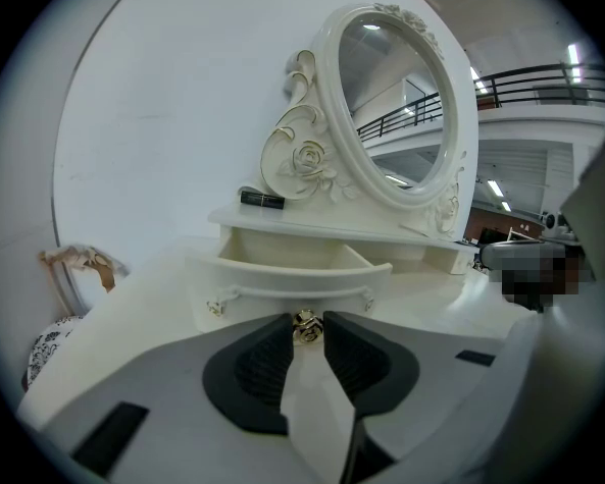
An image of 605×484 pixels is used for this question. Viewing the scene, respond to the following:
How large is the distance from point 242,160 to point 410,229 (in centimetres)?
41.5

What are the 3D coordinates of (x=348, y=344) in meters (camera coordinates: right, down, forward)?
(0.024, 0.056, 0.073)

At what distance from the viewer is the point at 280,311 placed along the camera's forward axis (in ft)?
0.344

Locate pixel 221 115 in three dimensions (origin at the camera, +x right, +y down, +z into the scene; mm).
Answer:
(-146, -225, 208)

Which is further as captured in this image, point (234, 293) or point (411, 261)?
point (411, 261)

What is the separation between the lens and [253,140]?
0.765ft

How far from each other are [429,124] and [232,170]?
3498 mm

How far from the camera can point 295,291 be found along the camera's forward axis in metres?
0.104

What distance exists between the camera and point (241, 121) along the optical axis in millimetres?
219

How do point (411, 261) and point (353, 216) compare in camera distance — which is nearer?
point (353, 216)

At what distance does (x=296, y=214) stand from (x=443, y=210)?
471 mm

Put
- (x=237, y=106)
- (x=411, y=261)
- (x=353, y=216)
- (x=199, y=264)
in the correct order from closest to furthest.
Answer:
(x=199, y=264)
(x=237, y=106)
(x=353, y=216)
(x=411, y=261)

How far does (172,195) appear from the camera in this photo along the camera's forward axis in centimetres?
23.7

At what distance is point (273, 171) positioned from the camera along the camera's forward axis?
0.245m

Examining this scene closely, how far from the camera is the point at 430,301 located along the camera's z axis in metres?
0.221

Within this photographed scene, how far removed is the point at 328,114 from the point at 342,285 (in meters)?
0.286

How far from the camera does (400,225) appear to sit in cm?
35.7
